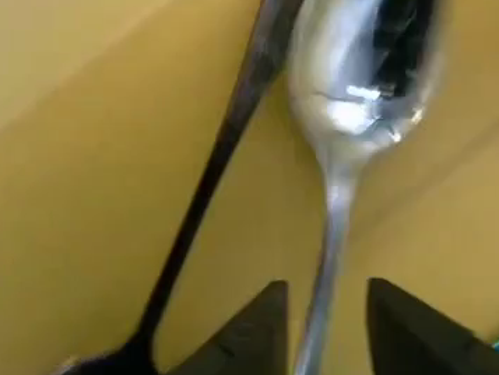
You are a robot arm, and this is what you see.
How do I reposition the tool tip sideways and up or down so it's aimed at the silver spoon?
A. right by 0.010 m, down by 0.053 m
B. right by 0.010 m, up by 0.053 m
B
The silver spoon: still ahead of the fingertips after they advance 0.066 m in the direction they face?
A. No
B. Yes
A
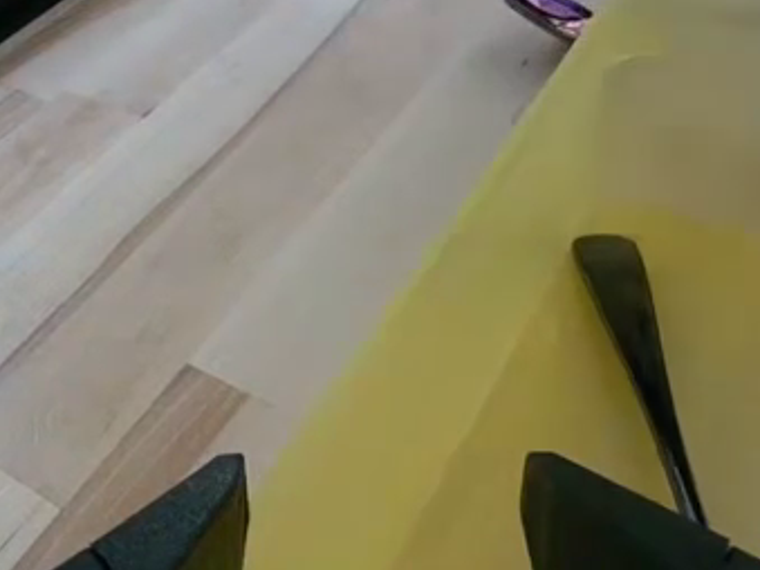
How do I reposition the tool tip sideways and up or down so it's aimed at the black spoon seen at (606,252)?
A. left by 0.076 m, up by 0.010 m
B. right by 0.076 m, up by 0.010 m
B
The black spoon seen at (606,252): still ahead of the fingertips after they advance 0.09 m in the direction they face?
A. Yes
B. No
A
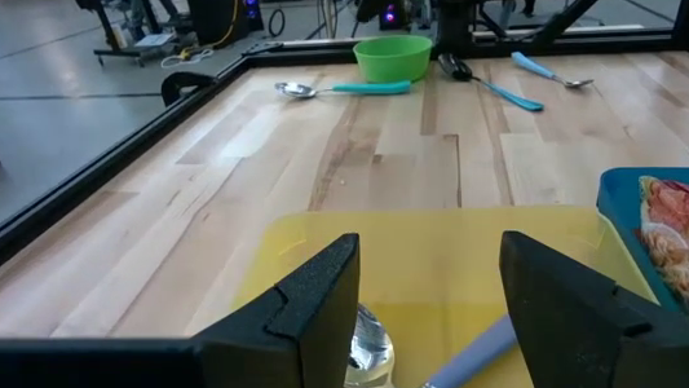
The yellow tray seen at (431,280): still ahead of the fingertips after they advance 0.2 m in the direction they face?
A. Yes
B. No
B
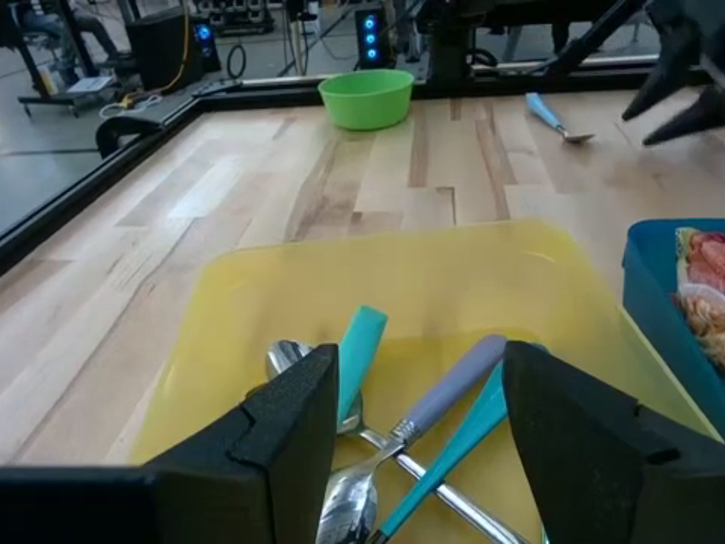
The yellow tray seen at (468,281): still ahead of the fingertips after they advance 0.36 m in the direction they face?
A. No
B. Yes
A
